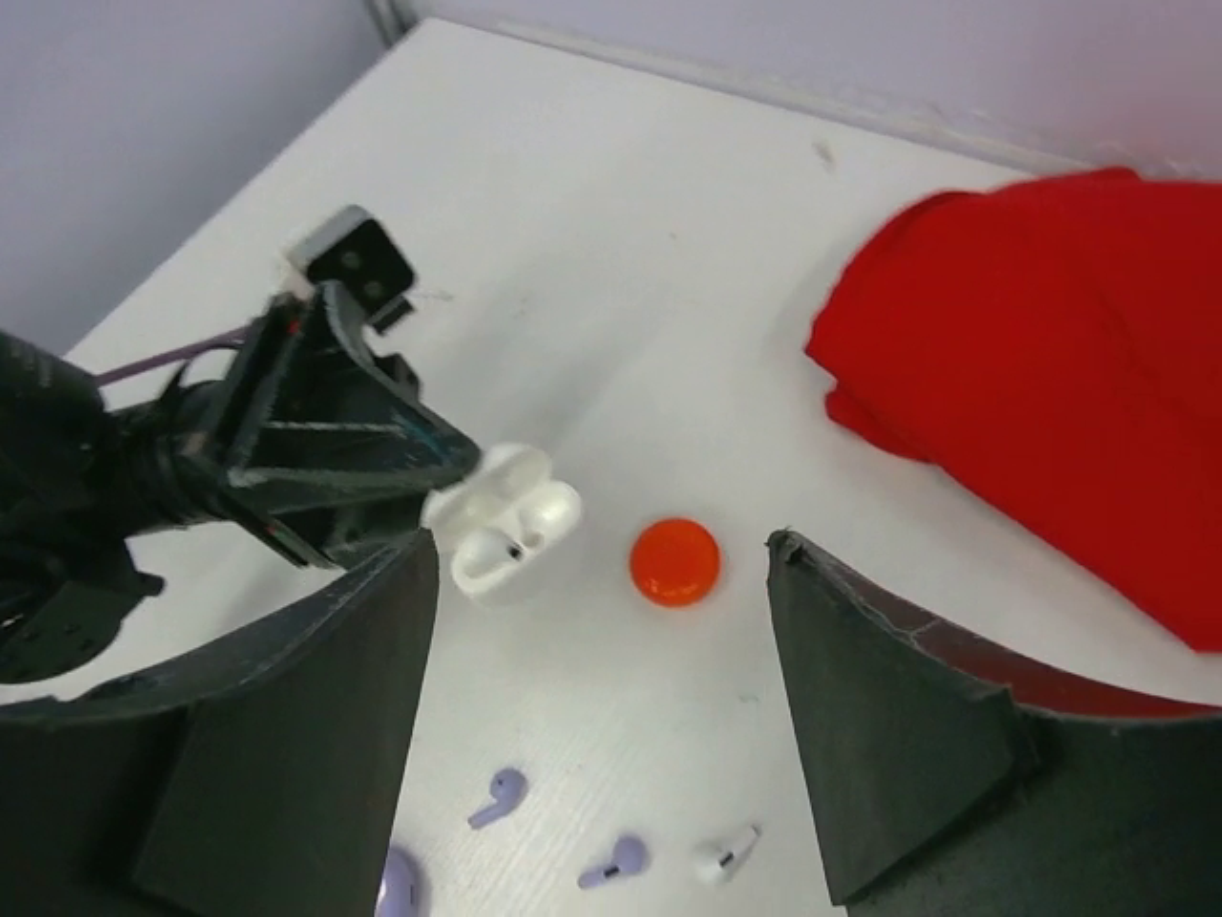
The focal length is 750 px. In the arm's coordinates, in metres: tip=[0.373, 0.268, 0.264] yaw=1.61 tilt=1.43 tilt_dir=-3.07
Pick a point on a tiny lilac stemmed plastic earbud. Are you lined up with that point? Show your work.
Tiny lilac stemmed plastic earbud: pixel (506, 788)
Where the gripper would land, going straight down: (710, 753)
Gap right in the picture ≈ -0.100 m
Gap up in the picture ≈ -0.014 m
Picture right, in the arm's axes = (cos(yaw), sin(yaw)) = (cos(1.61), sin(1.61)) = (-0.039, 0.999)
Picture up, in the arm's axes = (-sin(yaw), cos(yaw)) = (-0.999, -0.039)
Move = gap right × picture right + gap up × picture up = -0.100 × (-0.039, 0.999) + (-0.014) × (-0.999, -0.039) = (0.018, -0.099) m
Target = tip + move = (0.373, 0.268) + (0.018, -0.099) = (0.391, 0.169) m
Distance to move = √(0.018² + (-0.099)²) = 0.101 m
Lined up (within 0.02 m)? 0.101 ≥ 0.02, so no
